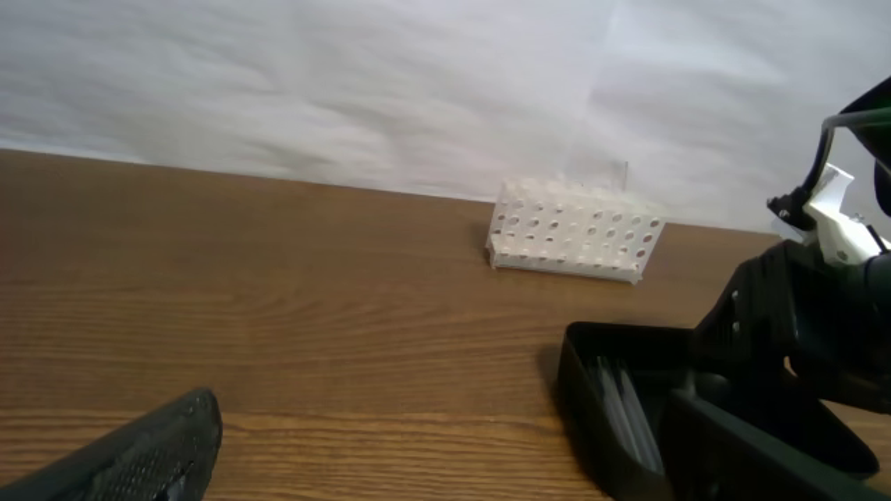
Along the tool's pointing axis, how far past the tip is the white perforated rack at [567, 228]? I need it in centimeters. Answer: 38.7 cm
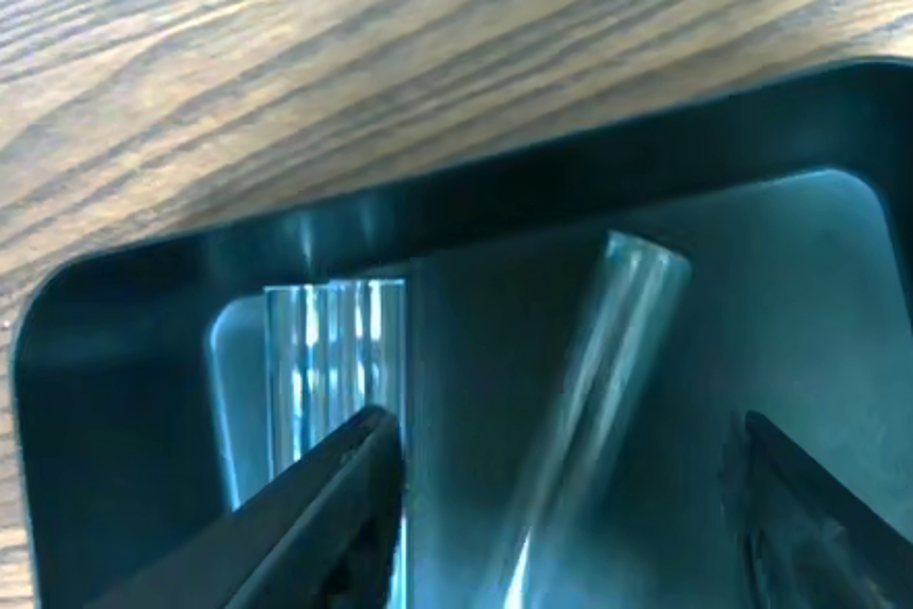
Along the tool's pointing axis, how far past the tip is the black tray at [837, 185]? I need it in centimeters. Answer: 5.7 cm
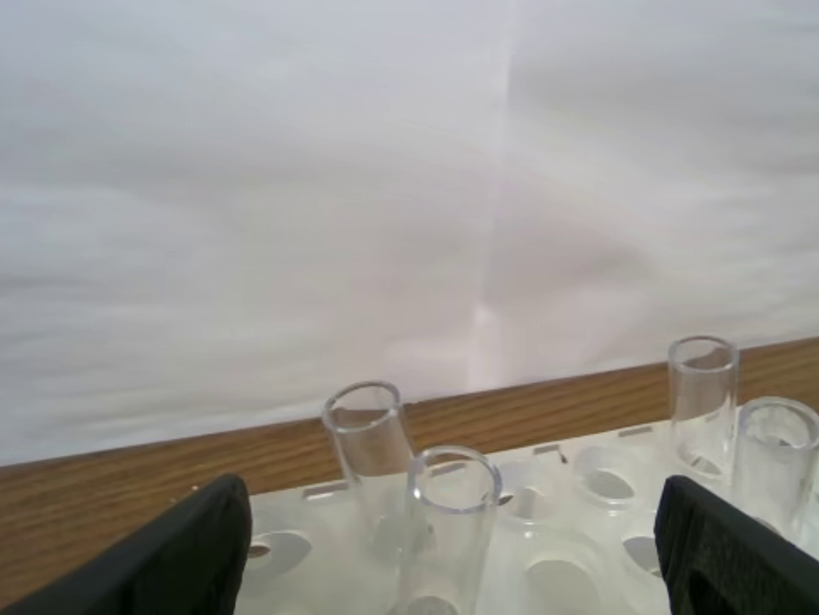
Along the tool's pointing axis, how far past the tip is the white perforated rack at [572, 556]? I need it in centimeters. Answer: 2.7 cm
